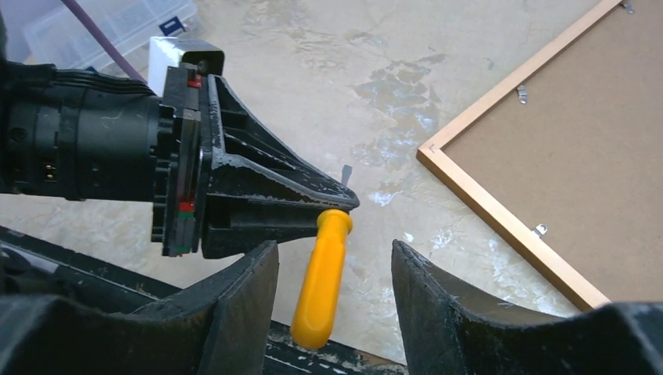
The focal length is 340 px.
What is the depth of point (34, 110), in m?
0.14
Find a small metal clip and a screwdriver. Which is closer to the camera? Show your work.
Small metal clip: pixel (521, 87), depth ≈ 35.7 cm
Screwdriver: pixel (311, 326), depth ≈ 12.6 cm
Compare the depths: 12.6 < 35.7
Answer: screwdriver
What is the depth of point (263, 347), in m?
0.12
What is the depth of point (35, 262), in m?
0.36
